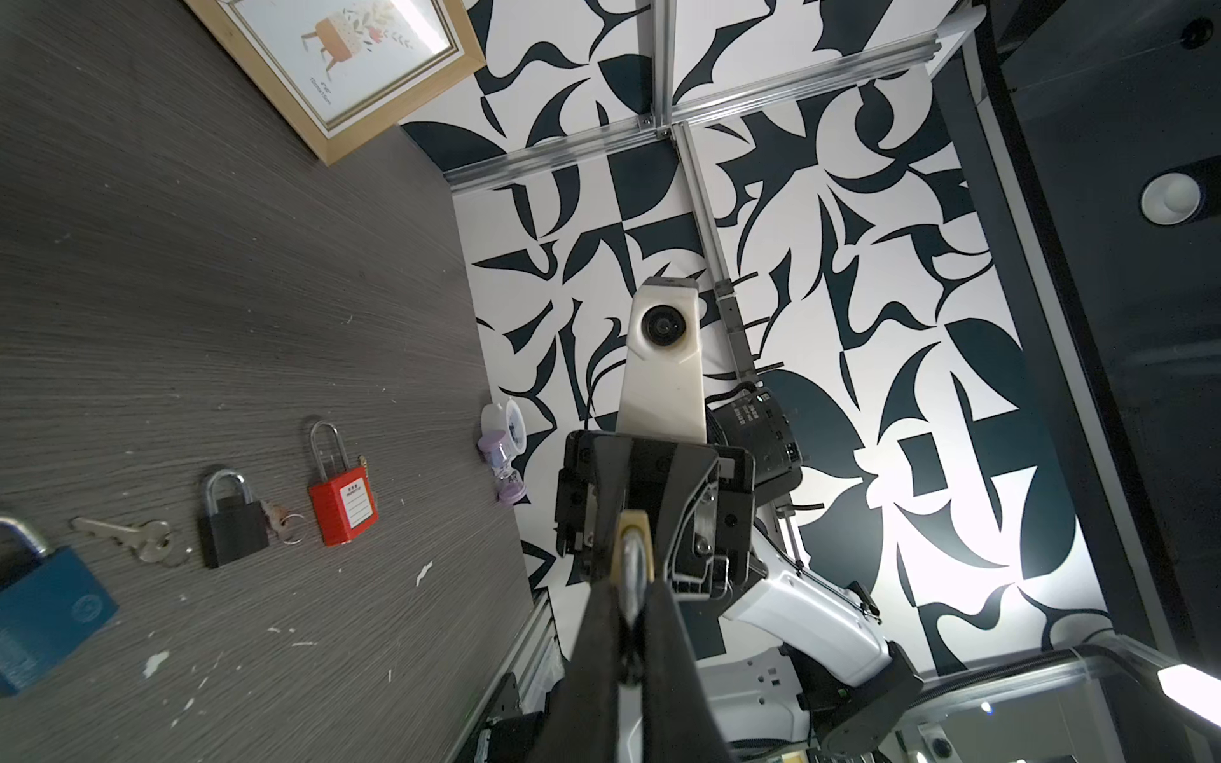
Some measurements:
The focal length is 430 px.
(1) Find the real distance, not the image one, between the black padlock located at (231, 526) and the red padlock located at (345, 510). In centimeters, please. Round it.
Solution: 8
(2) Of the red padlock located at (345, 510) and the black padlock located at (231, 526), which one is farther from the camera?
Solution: red padlock
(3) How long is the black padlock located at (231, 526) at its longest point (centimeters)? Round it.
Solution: 5
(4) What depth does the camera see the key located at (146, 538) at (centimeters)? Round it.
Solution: 22
